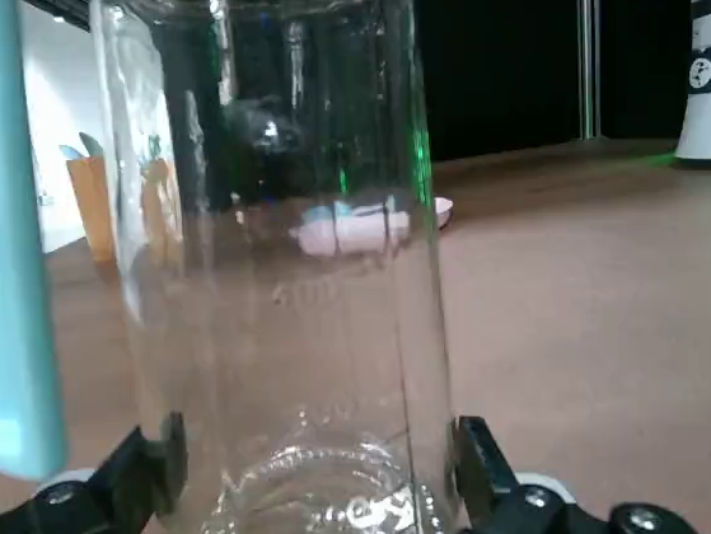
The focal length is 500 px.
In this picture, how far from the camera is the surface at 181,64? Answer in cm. 10 cm
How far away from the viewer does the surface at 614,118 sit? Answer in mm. 1232 mm
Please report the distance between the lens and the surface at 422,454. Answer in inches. 5 in
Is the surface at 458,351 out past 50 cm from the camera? no
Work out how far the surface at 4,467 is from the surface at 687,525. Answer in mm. 141 mm
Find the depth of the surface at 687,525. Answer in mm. 90 mm
